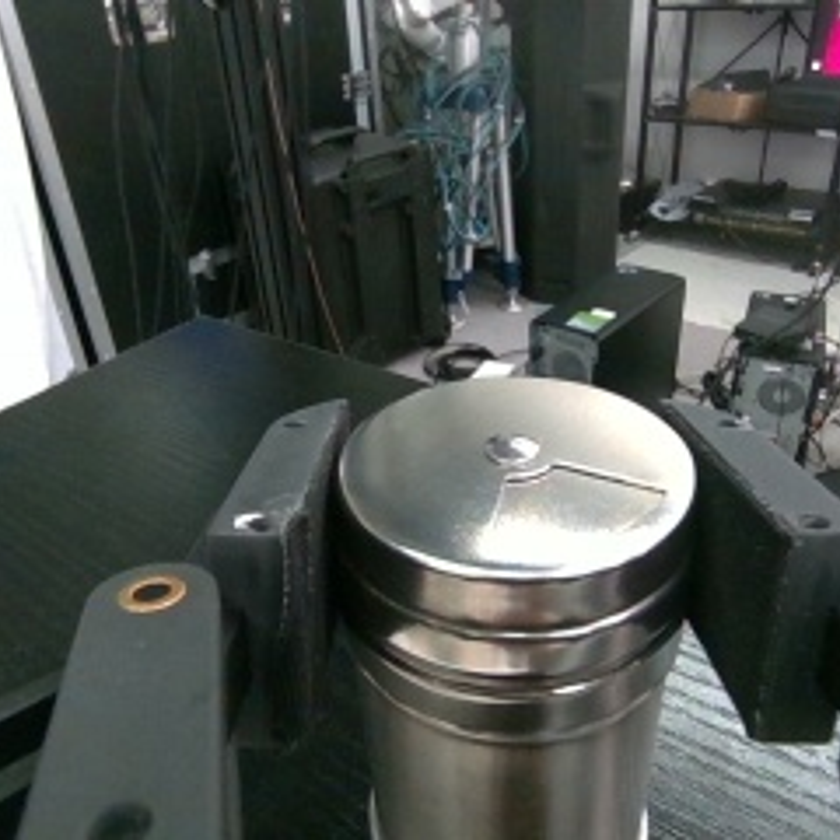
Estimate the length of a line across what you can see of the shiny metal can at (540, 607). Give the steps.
Real span ≈ 3.5 cm
Edge pixels: (341, 607), (684, 607)
Span in the image = 684 − 341 = 343 px
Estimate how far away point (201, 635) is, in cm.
6.2
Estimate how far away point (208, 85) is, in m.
1.91
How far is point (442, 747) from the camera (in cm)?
7.5
